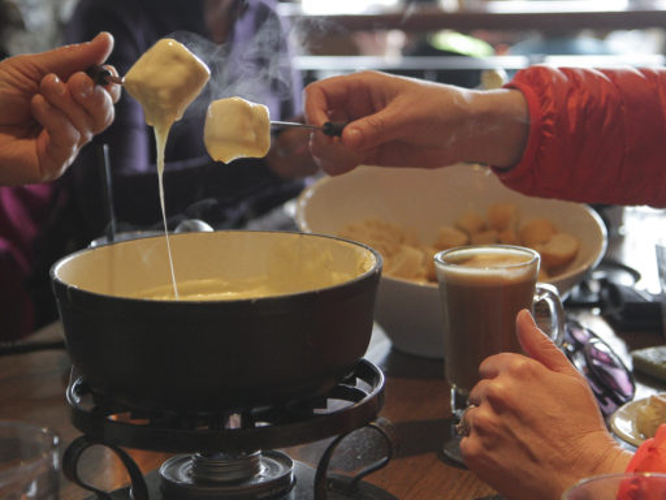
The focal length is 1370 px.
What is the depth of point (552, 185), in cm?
114.5
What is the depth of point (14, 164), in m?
1.039
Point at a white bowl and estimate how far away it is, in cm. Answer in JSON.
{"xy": [427, 218], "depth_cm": 125.6}
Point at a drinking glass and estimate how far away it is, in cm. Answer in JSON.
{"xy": [487, 313], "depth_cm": 92.3}
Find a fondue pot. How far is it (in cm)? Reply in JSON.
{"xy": [223, 335], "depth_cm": 74.4}
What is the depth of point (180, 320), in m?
0.741
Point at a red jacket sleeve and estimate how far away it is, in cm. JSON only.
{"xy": [593, 136], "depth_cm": 112.5}
